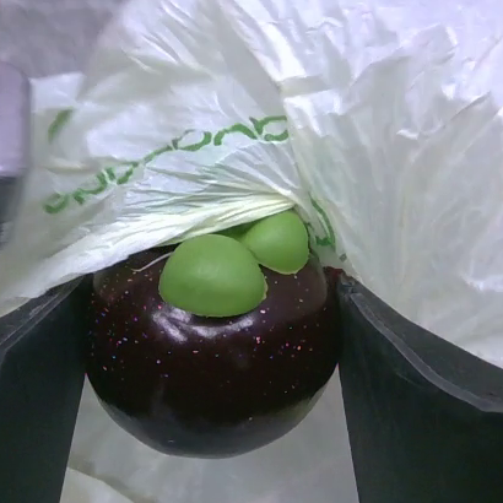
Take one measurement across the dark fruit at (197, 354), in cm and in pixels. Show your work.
Physical size ≈ 5.8 cm
Edges: (88, 348), (336, 362)
Apparent size = √((336 − 88)² + (362 − 348)²) = 248 px
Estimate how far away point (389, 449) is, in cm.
9.4
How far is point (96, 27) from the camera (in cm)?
35.1
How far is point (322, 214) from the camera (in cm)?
14.3
